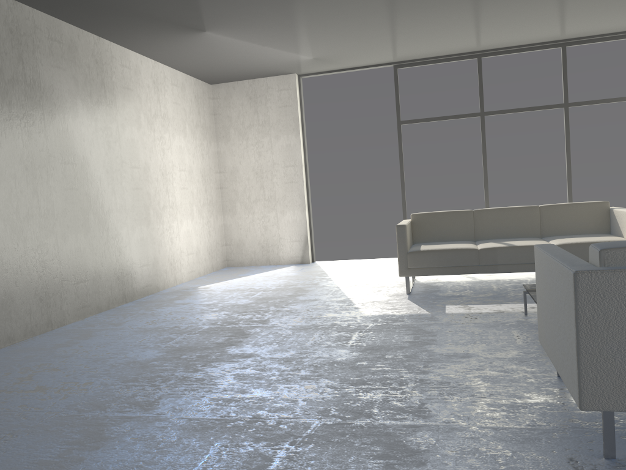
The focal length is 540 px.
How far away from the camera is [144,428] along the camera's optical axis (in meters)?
2.19

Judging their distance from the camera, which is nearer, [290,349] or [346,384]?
[346,384]

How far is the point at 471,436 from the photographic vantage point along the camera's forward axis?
1.90 meters

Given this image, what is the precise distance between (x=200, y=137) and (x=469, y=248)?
13.0 ft

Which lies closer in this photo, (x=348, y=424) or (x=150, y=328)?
(x=348, y=424)

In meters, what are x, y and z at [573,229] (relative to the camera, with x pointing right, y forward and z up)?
(2.29, 4.77, 0.05)

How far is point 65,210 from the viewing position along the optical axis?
443cm

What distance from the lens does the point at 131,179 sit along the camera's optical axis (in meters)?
5.39

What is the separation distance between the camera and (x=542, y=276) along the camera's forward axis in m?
2.22

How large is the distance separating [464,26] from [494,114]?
148cm

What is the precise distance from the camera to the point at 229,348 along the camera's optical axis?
10.8ft

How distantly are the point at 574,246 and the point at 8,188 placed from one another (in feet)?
14.0

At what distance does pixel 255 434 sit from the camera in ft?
6.73

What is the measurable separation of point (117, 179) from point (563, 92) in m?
5.16

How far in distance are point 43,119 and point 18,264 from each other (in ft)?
3.84

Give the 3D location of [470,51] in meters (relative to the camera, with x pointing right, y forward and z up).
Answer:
(1.91, 6.59, 2.23)

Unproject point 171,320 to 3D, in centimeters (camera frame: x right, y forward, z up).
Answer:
(-111, 423, -67)

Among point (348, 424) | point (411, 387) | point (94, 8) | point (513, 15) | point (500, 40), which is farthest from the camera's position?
point (500, 40)

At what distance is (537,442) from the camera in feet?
5.98

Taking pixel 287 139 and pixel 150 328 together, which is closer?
pixel 150 328

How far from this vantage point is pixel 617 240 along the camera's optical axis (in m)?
4.17

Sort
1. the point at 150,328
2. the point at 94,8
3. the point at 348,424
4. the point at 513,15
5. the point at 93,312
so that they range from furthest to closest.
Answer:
1. the point at 513,15
2. the point at 93,312
3. the point at 94,8
4. the point at 150,328
5. the point at 348,424

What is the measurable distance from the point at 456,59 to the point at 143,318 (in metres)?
4.85
